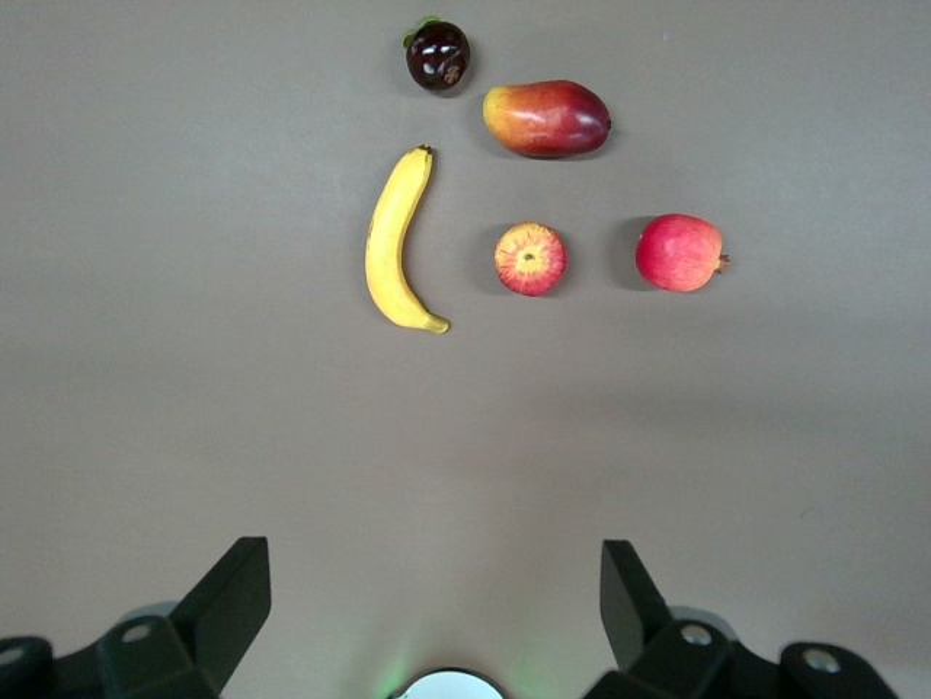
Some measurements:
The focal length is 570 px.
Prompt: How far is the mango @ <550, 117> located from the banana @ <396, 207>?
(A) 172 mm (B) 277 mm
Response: A

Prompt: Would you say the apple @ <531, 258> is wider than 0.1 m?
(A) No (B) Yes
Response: A

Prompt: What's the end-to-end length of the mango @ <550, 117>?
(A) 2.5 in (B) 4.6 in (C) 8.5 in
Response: B

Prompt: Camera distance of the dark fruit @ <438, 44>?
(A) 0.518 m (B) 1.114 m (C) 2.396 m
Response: A

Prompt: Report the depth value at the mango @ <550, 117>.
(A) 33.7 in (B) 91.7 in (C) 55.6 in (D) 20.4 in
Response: D

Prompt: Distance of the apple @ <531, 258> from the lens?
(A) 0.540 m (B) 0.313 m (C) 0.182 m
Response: A

